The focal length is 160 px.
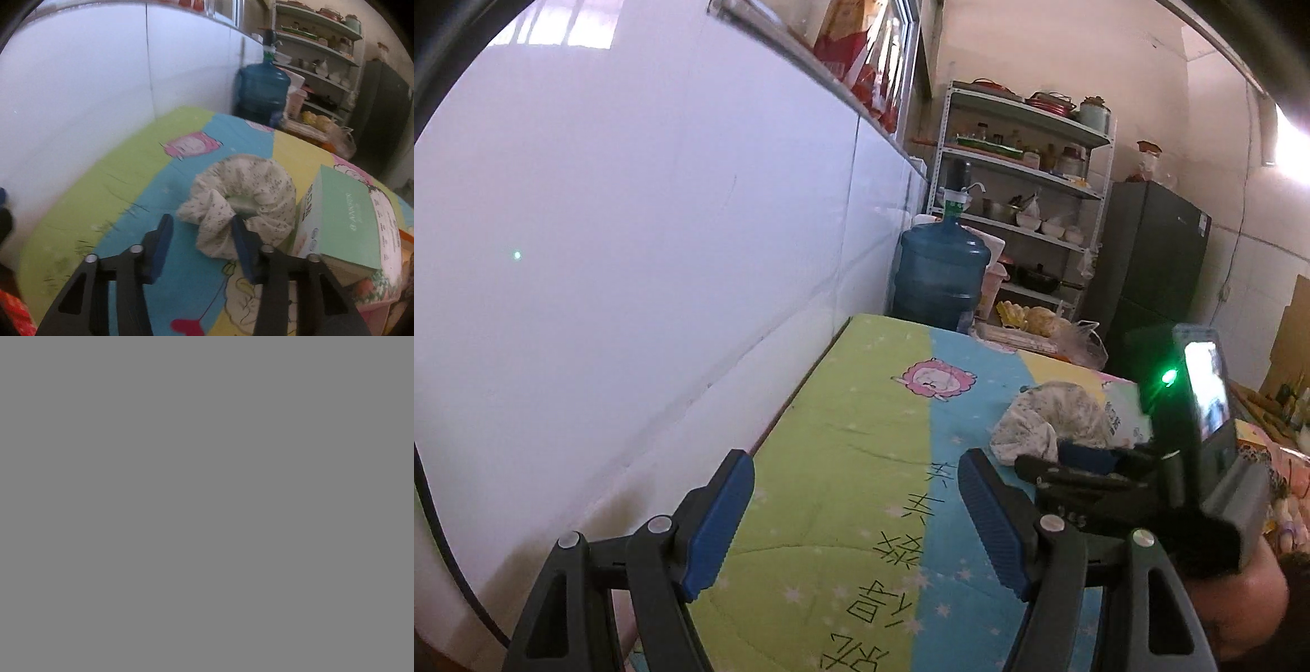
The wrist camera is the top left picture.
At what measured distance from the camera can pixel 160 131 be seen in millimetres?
272

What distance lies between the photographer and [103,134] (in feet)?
0.717

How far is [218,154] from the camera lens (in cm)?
22.3

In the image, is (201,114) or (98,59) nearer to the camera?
(98,59)

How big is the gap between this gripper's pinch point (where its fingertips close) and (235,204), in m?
0.029

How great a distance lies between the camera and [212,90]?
0.505 m

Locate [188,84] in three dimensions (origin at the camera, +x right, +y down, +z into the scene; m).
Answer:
(-0.040, -0.248, 0.373)

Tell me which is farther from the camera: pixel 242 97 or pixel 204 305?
pixel 242 97

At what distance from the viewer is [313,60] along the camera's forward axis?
1101 mm

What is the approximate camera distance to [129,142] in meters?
0.251

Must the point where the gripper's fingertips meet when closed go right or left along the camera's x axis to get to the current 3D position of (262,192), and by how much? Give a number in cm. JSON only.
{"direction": "right", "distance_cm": 4.6}

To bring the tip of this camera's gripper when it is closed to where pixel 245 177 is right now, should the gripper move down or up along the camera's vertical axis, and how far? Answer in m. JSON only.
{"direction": "up", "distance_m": 0.036}

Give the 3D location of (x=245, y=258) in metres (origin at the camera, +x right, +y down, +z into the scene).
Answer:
(0.022, 0.043, 0.073)

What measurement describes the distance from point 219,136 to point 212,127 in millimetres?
33

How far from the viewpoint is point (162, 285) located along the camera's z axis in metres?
0.106

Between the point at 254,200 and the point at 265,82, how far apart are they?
2.350ft

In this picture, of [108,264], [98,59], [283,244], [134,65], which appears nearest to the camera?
[108,264]

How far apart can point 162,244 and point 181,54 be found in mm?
391

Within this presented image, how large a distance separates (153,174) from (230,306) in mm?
169

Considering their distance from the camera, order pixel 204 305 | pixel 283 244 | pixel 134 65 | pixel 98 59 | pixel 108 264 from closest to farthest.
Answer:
1. pixel 108 264
2. pixel 204 305
3. pixel 283 244
4. pixel 98 59
5. pixel 134 65

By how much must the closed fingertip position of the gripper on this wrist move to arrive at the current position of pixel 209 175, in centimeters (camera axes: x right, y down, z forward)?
(0.4, -3.8, 1.4)

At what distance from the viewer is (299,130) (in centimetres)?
68.7

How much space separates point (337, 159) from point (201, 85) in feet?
1.367

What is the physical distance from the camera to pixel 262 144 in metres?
0.245

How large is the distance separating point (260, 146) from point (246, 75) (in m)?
0.606

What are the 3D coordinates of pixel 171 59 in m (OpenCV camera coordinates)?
(-0.071, -0.261, 0.278)

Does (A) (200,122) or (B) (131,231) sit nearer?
(B) (131,231)
